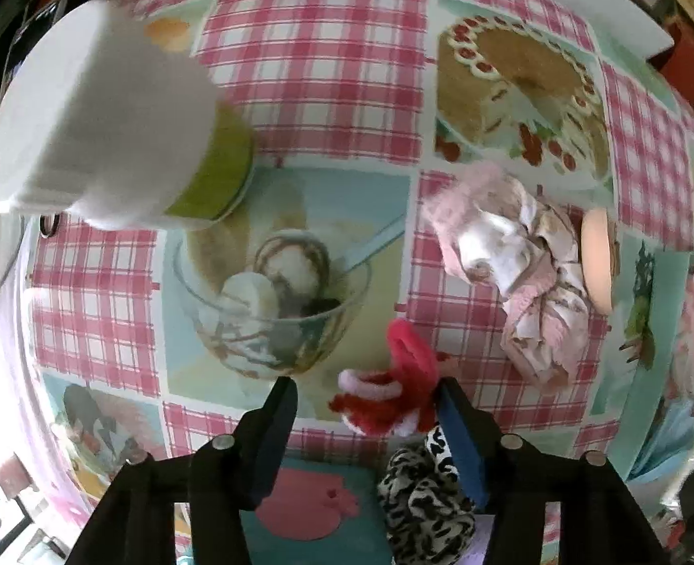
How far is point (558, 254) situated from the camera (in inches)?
4.07

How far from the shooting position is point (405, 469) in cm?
10.5

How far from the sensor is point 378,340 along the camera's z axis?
129 millimetres

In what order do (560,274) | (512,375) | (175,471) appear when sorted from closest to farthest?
(175,471) → (560,274) → (512,375)

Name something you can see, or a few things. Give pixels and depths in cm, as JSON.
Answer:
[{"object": "leopard-print scrunchie", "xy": [425, 510], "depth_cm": 8.7}]

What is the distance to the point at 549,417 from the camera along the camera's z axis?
0.423ft

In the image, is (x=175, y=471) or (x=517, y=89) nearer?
(x=175, y=471)

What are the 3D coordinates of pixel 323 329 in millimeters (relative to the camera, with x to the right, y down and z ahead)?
(-10, 20, 130)

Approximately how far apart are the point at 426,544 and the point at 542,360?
9.1 centimetres

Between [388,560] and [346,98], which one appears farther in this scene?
[346,98]

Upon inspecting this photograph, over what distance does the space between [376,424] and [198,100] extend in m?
0.121

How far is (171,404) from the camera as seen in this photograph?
134mm

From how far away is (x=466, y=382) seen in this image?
129 mm

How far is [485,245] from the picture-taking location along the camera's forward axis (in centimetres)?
10.4

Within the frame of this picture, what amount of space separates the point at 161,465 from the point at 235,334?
73 mm

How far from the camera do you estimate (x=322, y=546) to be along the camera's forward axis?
0.075m

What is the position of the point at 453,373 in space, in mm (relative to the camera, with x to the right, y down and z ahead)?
(47, 40, 124)

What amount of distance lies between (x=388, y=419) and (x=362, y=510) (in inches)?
1.66
